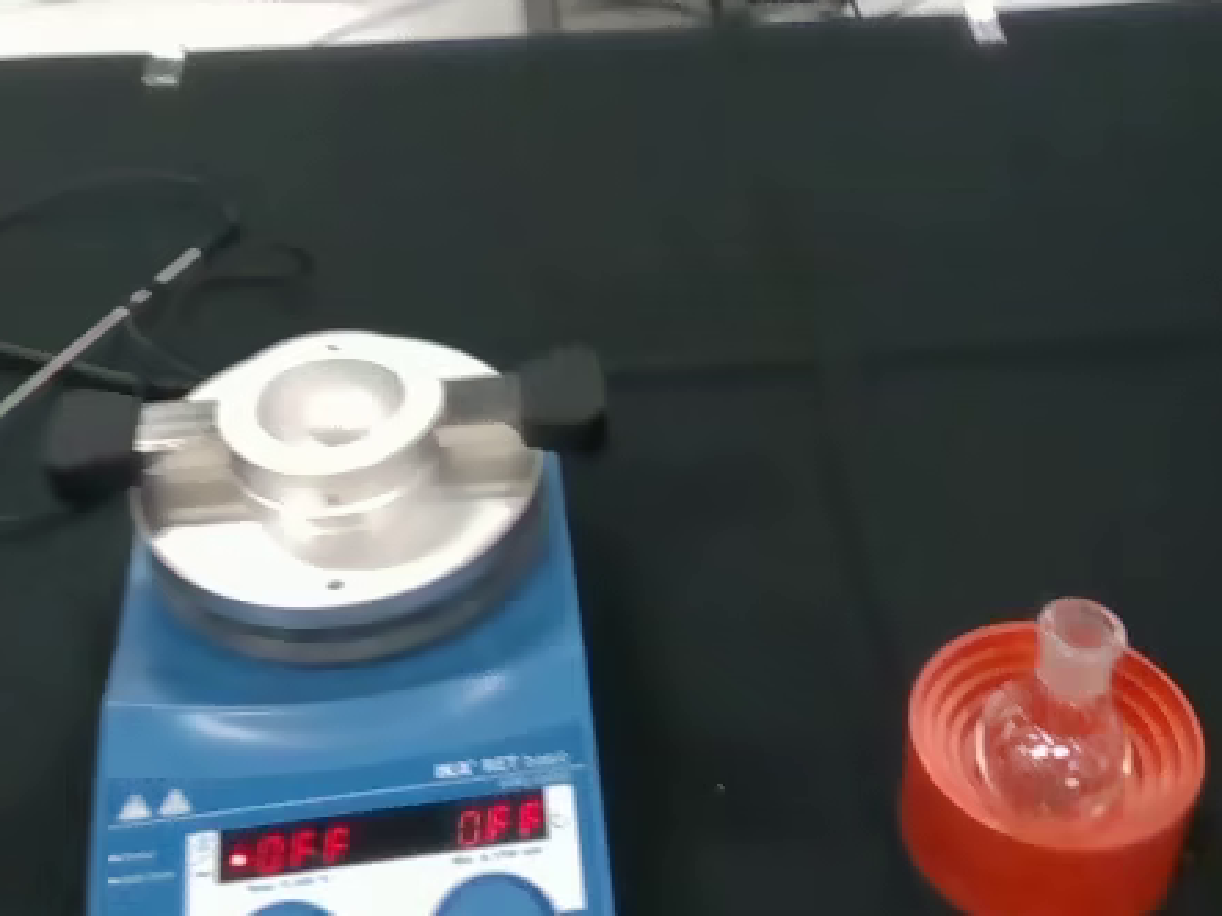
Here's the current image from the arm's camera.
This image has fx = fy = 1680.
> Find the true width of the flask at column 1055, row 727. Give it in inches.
Looks like 1.7 in.
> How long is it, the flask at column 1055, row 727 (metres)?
around 0.072 m
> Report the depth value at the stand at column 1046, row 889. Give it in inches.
It's roughly 20.9 in from the lens.
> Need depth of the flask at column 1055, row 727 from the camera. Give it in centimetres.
About 54.3 cm.
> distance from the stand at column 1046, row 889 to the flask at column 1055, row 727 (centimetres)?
5.0 cm
